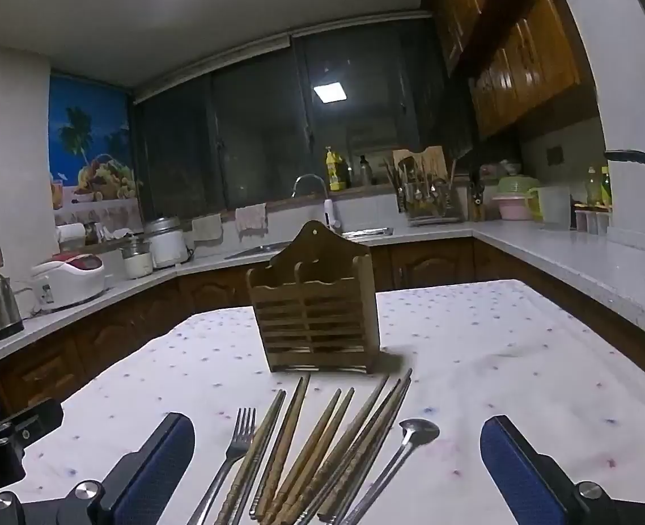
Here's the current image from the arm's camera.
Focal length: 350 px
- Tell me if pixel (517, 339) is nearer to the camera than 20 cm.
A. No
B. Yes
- A.
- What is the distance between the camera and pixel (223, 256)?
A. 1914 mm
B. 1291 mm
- A.
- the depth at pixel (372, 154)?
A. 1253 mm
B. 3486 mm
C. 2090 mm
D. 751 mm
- C.
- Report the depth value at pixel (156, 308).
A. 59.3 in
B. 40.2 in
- A.
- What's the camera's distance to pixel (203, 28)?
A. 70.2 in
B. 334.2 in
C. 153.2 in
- A.
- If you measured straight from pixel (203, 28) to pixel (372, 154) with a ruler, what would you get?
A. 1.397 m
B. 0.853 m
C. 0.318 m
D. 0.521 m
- A.
